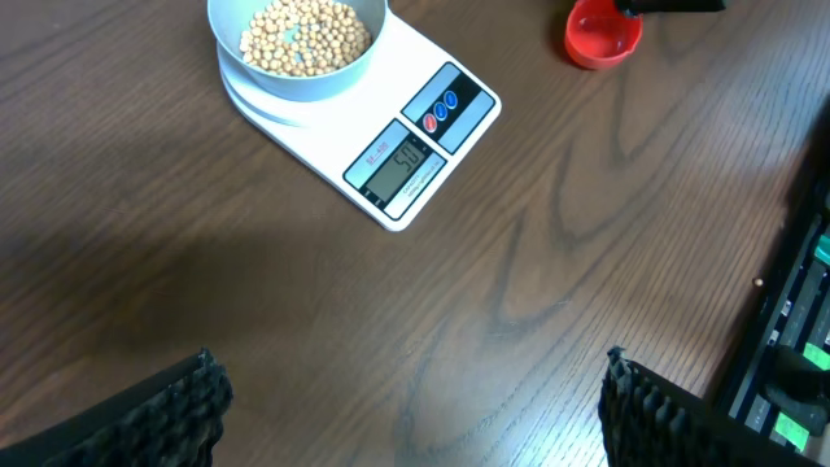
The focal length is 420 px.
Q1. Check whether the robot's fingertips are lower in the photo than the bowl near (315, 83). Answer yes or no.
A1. Yes

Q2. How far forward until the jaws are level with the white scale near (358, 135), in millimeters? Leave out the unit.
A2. 260

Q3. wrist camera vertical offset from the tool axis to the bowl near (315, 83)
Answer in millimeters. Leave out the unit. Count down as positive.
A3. -38

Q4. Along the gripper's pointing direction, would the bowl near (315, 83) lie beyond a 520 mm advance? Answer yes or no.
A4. No

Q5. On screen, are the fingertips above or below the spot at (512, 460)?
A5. Above

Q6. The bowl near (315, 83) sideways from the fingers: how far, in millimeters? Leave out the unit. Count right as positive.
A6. -69

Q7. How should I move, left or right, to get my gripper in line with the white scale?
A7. left

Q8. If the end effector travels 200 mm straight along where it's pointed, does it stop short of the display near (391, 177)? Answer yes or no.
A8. Yes

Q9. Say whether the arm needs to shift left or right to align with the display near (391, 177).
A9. left

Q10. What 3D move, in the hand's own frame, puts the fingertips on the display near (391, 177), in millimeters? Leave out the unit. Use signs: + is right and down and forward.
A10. (-21, 34, 245)

